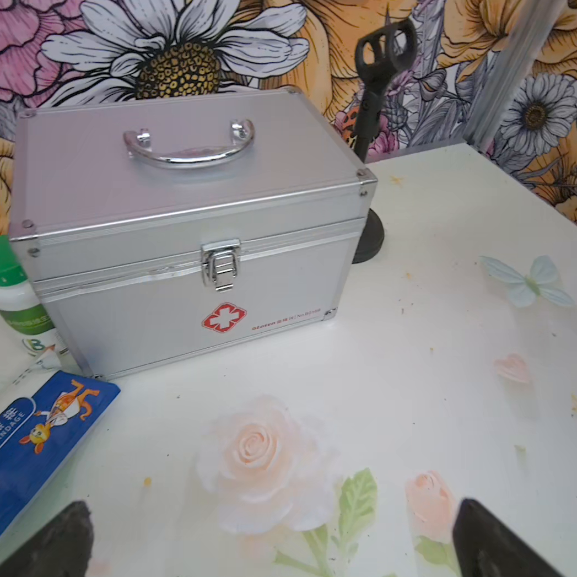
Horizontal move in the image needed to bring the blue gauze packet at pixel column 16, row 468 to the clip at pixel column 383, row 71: right.
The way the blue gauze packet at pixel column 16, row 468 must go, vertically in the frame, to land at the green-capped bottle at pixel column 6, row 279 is up.
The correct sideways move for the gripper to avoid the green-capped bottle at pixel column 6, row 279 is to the right.
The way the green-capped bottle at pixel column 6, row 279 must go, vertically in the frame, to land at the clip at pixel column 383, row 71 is up.
